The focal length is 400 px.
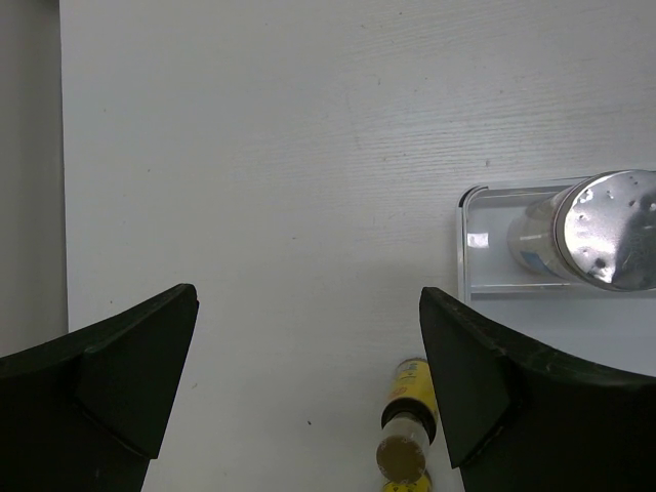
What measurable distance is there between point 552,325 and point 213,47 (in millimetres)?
432

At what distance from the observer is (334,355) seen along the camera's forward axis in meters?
0.39

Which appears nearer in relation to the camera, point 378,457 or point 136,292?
point 378,457

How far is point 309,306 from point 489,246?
0.18 meters

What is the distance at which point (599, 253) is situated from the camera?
0.19 meters

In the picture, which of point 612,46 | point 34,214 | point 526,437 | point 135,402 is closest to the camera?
point 526,437

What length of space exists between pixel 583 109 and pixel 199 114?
0.37 meters

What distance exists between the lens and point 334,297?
0.39 m

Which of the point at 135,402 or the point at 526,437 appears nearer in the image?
the point at 526,437

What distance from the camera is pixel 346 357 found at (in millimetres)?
387

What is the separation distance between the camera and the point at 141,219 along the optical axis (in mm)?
462

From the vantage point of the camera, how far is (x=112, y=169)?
0.48m

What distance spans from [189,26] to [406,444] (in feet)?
1.53

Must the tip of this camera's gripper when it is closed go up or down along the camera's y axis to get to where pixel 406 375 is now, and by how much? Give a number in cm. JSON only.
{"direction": "down", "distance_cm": 8.3}

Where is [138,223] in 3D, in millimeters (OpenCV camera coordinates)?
(-210, -30, 464)

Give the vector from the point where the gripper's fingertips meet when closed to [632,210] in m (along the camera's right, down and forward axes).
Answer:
(0.151, -0.035, 0.036)

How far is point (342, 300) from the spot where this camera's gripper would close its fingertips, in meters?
0.24

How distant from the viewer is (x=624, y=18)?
321mm

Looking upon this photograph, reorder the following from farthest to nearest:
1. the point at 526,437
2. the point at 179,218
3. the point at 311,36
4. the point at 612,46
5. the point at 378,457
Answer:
the point at 179,218, the point at 311,36, the point at 612,46, the point at 378,457, the point at 526,437

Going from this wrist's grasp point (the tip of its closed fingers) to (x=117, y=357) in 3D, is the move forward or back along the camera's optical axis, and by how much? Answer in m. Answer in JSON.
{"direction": "back", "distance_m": 0.055}

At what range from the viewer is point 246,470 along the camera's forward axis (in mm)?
419

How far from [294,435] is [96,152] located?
0.40m

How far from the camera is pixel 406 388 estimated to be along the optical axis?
0.942ft

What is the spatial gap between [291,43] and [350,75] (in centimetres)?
7.4

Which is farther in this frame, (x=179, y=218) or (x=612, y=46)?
(x=179, y=218)

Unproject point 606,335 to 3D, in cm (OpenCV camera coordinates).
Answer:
(22.8, 6.8, 31.8)

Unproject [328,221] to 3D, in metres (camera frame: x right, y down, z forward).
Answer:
(0.008, -0.027, 0.394)
